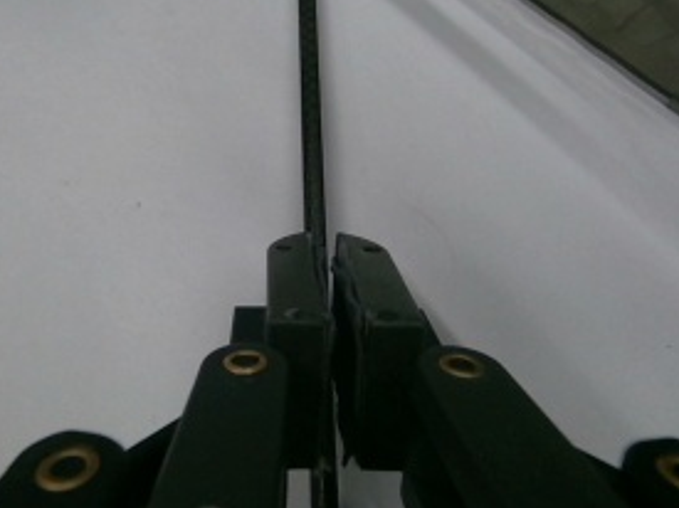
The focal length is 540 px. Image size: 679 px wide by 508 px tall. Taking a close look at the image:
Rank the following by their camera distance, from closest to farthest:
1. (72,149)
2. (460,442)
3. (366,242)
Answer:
(460,442)
(366,242)
(72,149)

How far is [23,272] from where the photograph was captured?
123mm

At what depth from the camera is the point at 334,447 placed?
87mm

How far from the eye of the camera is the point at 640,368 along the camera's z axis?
0.118 m

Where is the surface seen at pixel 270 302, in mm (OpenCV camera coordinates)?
(-10, 7, 78)

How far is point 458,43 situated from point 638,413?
0.106 meters

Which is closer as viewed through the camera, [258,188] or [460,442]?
[460,442]

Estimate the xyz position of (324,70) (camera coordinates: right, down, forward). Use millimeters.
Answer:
(-5, -53, 155)

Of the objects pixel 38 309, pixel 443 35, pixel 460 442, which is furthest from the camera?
pixel 443 35

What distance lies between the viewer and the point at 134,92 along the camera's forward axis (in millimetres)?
150

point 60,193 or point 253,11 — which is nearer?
point 60,193

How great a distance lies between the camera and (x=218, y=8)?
0.167 meters

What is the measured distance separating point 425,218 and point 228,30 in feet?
0.286

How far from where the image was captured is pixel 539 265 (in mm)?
128

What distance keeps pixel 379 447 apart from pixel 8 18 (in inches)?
7.14

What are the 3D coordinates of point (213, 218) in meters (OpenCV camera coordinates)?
(-0.032, -0.009, 0.131)

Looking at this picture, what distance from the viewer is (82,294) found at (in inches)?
4.76

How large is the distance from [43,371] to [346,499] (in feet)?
0.239

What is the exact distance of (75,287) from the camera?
0.399ft

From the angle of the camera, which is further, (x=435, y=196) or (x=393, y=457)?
(x=435, y=196)

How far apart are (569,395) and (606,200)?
0.163 feet

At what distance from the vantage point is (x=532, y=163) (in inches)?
5.55
